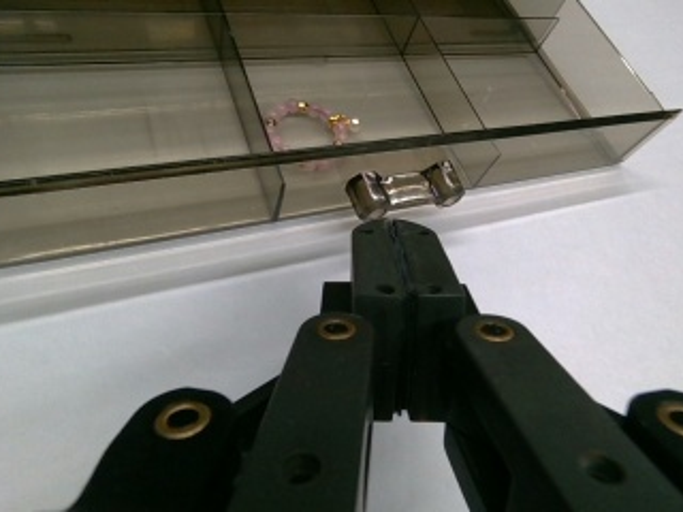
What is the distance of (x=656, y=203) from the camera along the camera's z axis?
181mm

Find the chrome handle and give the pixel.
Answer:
[408, 190]

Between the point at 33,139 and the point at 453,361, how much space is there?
0.415 feet

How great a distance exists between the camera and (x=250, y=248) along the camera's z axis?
0.13m

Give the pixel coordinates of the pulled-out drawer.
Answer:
(101, 176)

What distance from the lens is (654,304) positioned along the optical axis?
0.15 meters

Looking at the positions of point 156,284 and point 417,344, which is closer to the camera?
point 417,344

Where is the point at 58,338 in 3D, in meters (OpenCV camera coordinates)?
(-0.064, 0.019, 0.106)

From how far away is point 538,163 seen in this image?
16.0cm

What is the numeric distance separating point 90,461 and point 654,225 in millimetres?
197

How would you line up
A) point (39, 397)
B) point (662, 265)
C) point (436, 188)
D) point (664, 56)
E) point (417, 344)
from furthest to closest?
point (664, 56), point (662, 265), point (436, 188), point (39, 397), point (417, 344)

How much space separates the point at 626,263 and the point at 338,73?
0.409 feet

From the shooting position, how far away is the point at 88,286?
0.372 feet

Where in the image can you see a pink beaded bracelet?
(308, 126)

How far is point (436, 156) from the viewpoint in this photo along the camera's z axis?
0.13 m

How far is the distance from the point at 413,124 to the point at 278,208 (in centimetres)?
6.7

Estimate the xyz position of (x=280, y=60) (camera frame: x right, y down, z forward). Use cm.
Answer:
(-2.2, -7.0, 16.7)

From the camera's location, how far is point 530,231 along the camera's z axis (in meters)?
0.16

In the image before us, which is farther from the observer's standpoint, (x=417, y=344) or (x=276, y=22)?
(x=276, y=22)

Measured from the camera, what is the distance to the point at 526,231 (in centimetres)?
15.6
